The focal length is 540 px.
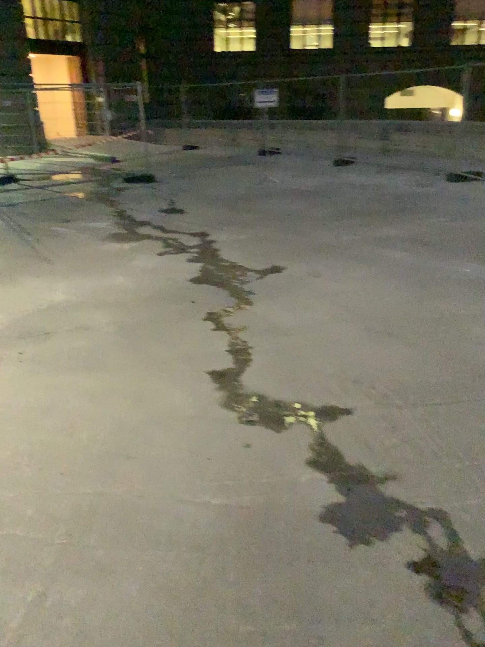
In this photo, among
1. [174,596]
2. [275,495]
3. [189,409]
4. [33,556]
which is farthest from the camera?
[189,409]

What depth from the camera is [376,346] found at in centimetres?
347

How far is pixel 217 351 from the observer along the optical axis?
345cm

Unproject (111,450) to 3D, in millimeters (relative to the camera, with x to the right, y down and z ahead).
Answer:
(-597, 611, 2459)

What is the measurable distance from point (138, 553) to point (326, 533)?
2.20 ft

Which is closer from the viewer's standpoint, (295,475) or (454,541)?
(454,541)

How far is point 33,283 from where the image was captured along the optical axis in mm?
4855

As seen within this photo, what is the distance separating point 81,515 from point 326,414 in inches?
49.7

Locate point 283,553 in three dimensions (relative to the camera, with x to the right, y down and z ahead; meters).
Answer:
(0.14, 0.82, 1.87)

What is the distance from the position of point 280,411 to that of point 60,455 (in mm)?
1075

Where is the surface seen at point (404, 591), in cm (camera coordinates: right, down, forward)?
(52, 88, 171)

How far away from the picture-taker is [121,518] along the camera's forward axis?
204 cm

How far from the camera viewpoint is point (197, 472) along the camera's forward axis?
230 cm

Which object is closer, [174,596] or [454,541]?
[174,596]

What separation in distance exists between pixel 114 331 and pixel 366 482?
2.21 m

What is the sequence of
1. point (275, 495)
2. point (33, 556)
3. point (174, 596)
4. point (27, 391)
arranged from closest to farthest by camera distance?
point (174, 596) → point (33, 556) → point (275, 495) → point (27, 391)

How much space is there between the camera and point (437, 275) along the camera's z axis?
4.93 meters

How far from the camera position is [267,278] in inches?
196

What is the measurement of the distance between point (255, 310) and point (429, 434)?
6.14 feet

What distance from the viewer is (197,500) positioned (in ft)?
6.98

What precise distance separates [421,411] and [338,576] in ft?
3.84

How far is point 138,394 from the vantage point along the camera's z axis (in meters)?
2.94

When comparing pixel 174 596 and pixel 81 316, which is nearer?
pixel 174 596
